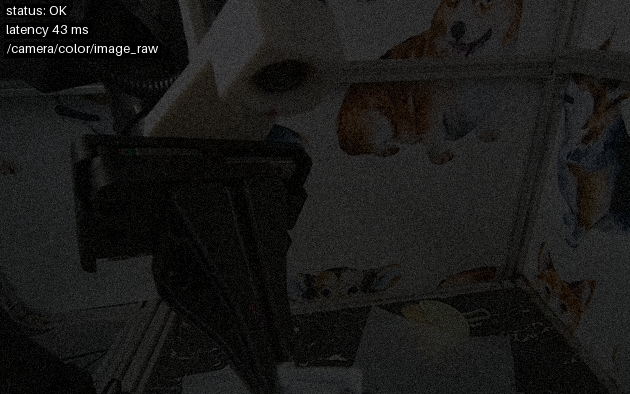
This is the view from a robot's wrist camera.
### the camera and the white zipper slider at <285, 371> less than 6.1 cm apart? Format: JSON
{"estimate": false}

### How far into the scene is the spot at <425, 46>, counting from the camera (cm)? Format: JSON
{"estimate_cm": 56.0}

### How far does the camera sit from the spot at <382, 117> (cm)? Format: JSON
{"estimate_cm": 60.3}

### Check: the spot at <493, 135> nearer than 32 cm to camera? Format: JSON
{"estimate": false}

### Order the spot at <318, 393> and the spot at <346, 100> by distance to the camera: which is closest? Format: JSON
{"estimate": "spot at <318, 393>"}

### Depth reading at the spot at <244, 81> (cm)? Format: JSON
{"estimate_cm": 9.7}

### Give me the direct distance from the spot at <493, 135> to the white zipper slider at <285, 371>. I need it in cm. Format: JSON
{"estimate_cm": 62.5}

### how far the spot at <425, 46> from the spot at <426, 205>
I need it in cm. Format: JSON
{"estimate_cm": 27.7}

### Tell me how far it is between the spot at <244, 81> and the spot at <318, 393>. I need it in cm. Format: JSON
{"estimate_cm": 9.1}

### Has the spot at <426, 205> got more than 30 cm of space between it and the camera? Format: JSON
{"estimate": true}

